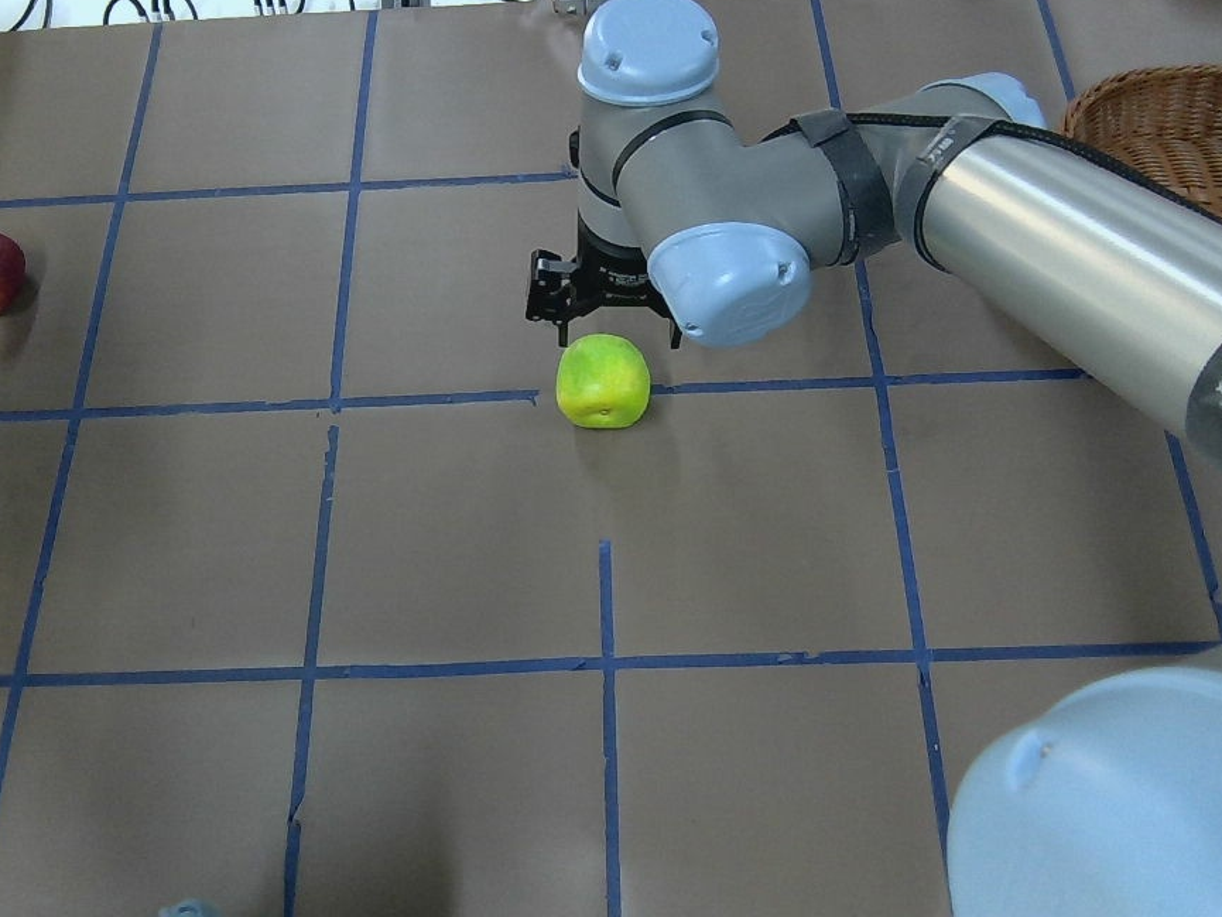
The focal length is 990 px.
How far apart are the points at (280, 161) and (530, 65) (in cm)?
27.9
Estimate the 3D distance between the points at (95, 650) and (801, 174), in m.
0.675
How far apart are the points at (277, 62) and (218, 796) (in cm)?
74.2
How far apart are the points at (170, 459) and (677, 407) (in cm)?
45.4
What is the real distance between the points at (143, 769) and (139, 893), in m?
0.088
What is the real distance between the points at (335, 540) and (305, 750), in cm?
17.0
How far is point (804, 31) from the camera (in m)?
1.041
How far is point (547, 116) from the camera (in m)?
1.020
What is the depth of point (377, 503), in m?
0.852
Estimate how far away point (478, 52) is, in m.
1.055
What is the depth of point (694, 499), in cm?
83.4
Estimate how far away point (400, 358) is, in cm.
90.9
